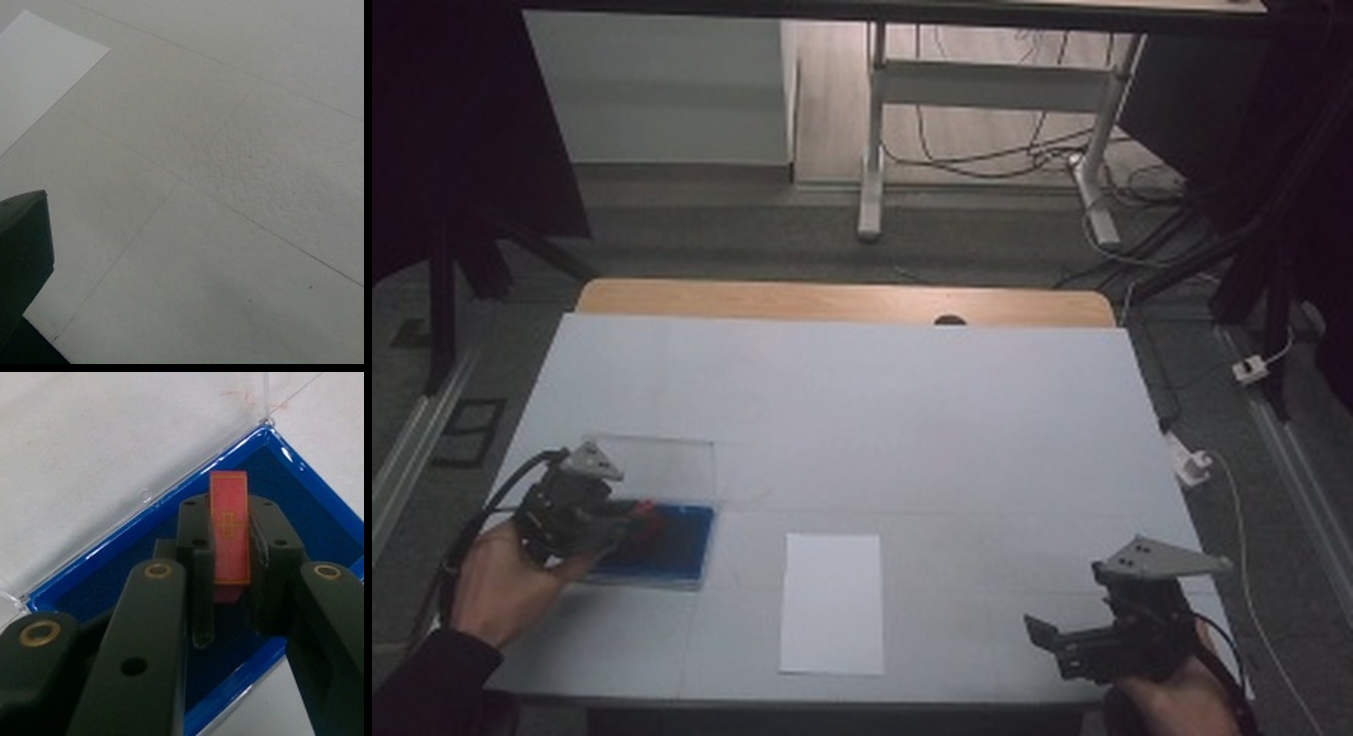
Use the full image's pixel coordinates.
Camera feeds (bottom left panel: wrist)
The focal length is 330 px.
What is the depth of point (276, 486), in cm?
14.8
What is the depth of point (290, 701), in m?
0.139
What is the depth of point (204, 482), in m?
0.145
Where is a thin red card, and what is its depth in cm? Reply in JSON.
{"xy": [229, 528], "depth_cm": 10.4}
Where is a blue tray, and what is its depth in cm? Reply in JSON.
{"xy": [326, 516], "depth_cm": 14.5}
